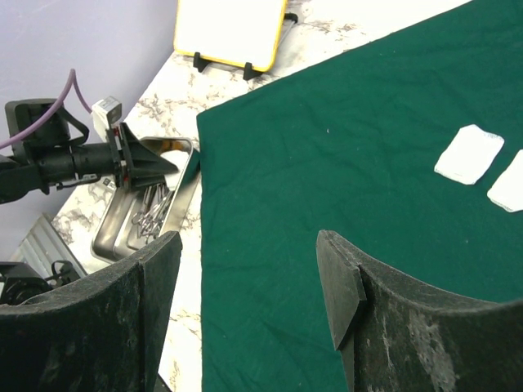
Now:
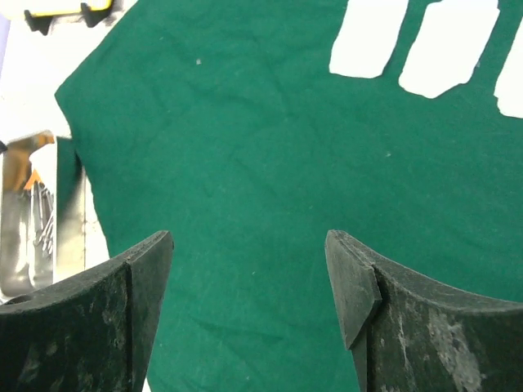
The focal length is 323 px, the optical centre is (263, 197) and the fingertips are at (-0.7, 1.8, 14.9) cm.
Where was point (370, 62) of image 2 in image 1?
[467, 172]
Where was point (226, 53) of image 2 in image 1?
[353, 132]
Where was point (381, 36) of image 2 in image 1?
[479, 158]
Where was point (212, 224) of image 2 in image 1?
[303, 251]
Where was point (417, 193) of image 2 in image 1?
[483, 275]
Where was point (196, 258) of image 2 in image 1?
[281, 274]
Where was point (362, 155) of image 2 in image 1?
[445, 236]
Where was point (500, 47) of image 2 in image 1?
out of view
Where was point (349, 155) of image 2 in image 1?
[434, 233]
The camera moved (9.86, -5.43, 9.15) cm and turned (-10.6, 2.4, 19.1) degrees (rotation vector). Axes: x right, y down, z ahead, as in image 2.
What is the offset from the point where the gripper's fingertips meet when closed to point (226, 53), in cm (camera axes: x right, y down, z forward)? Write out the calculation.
In image 1: (353, 132)
Lens distortion: small
Without the rotation = (353, 132) rotated by (10.6, -2.4, -19.1) degrees = (306, 43)
Disparity in x = 306 - 226 = 80 px
Pixels from centre = 306 - 263 = 43 px
Depth = (focal length * move right - pixels from centre * move ahead) / disparity = (323 * 9.86 - 43 * 9.15) / 80 = (3184.78 - 393.45) / 80 = 2791.33 / 80 = 34.9 cm
Right of the camera ≈ -3.9 cm
Down from the camera ≈ -15.7 cm
From the fingertips = (right, down, depth) - fingertips = (-3.9, -15.7, 34.9) - (-0.7, 1.8, 14.9) = (-3.2, -17.5, 20.0) cm
Would closing now pinch that exact spot? no
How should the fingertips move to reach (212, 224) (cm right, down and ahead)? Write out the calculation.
In image 1: (303, 251)
Lens distortion: small
Without the rotation = (303, 251) rotated by (10.6, -2.4, -19.1) degrees = (295, 178)
Disparity in x = 295 - 212 = 83 px
Pixels from centre = 295 - 263 = 32 px
Depth = (focal length * move right - pixels from centre * move ahead) / disparity = (323 * 9.86 - 32 * 9.15) / 83 = (3184.78 - 292.8) / 83 = 2891.98 / 83 = 34.8 cm
Right of the camera = (x - centre x) * depth / focal length = (212 - 263) * 34.8 / 323 = -5.5 cm
Down from the camera = (y - centre y) * depth / focal length = (224 - 197) * 34.8 / 323 = 2.9 cm
From the fingertips = (right, down, depth) - fingertips = (-5.5, 2.9, 34.8) - (-0.7, 1.8, 14.9) = (-4.8, 1.1, 19.9) cm
Would closing now pinch that exact spot? no
